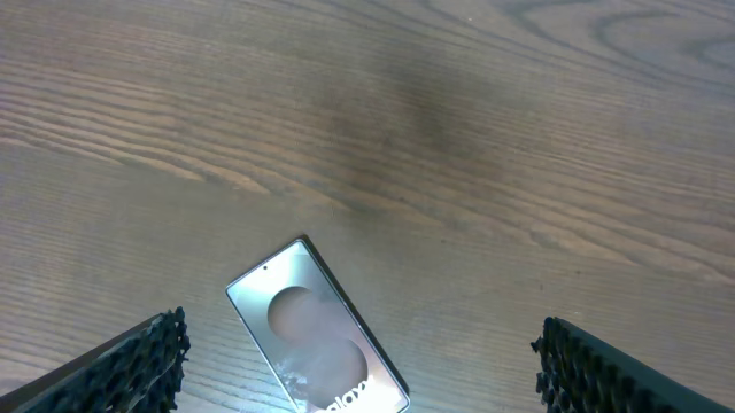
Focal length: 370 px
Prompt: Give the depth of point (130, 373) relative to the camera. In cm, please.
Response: 7.3 cm

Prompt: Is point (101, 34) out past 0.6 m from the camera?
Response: No

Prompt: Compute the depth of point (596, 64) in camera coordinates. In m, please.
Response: 0.390 m

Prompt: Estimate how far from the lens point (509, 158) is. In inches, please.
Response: 14.1 in

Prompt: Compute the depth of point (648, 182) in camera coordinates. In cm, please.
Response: 36.2 cm

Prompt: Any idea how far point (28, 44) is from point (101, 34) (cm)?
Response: 6.6 cm

